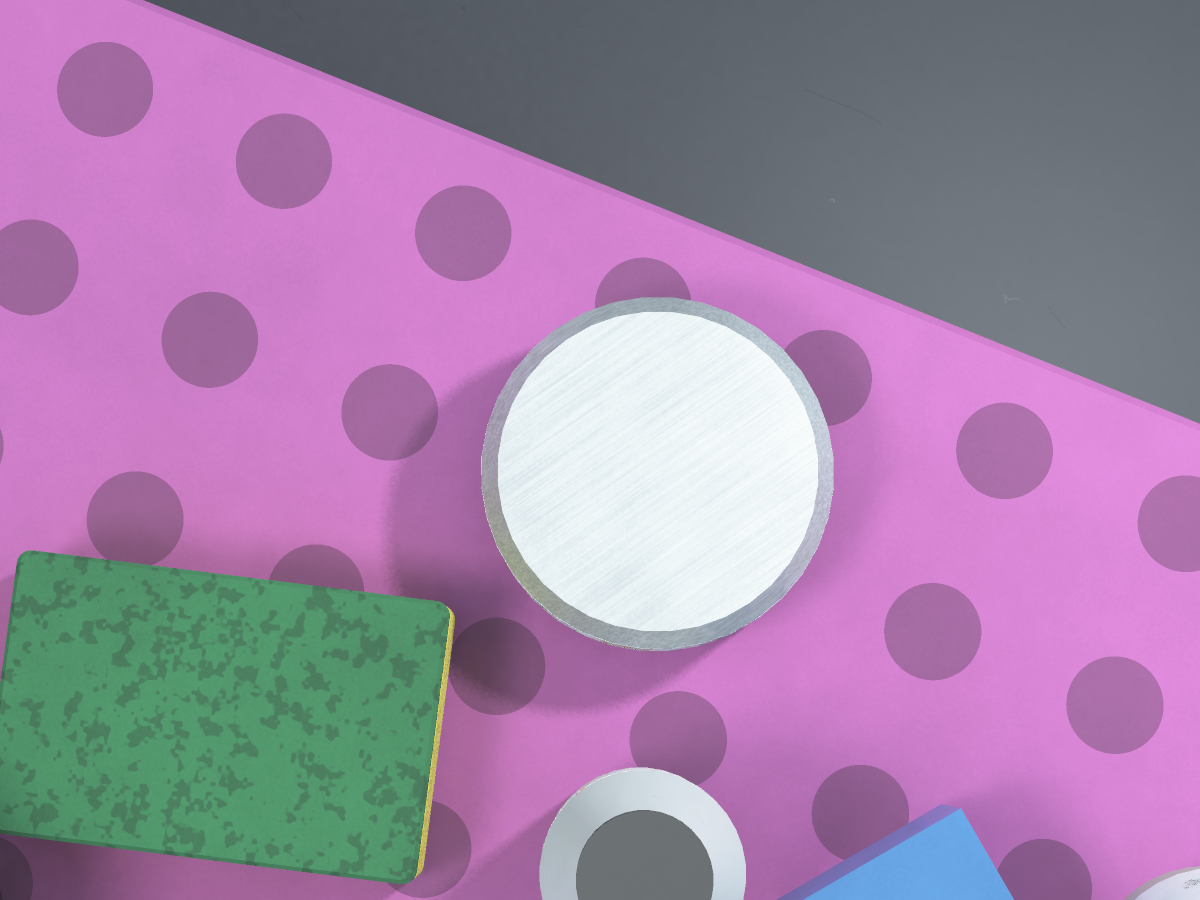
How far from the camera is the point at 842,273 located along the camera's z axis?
5.592ft

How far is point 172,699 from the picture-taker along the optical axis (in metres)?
0.860

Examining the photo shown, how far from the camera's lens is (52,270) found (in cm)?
90.7

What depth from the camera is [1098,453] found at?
904mm

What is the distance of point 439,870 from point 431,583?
71 millimetres

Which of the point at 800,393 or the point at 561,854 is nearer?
the point at 561,854

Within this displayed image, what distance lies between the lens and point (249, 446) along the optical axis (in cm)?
90.4

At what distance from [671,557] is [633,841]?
3.92 inches

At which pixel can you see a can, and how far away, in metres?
(657, 473), 0.868 metres

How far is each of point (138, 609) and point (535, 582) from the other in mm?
95

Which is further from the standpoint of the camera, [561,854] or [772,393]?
[772,393]

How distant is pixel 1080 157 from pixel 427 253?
85.0 centimetres

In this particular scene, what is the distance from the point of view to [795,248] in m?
1.705

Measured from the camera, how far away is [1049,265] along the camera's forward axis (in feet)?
5.593

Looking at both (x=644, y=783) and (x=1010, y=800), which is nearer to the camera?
(x=644, y=783)

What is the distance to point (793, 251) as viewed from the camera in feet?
5.595

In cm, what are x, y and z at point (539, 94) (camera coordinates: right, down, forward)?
(-2.9, -16.8, 171.1)

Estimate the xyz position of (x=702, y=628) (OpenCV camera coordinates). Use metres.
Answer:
(0.025, 0.043, 0.866)
